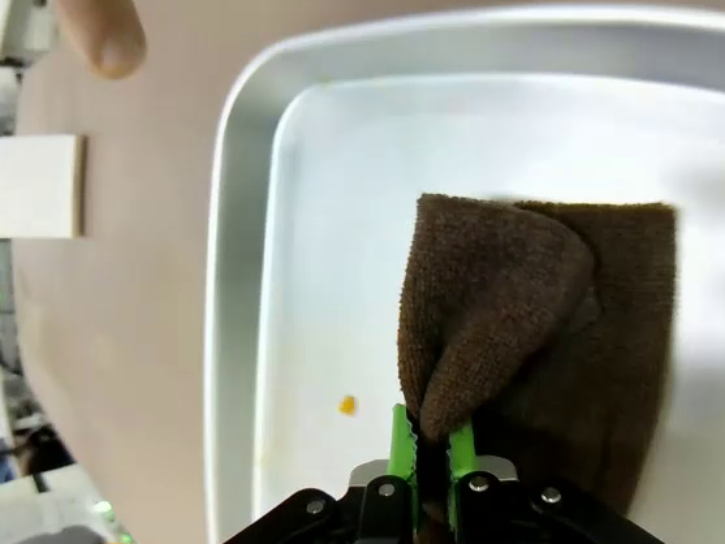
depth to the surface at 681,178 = 124 mm
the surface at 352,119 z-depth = 204 mm
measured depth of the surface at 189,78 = 286 mm
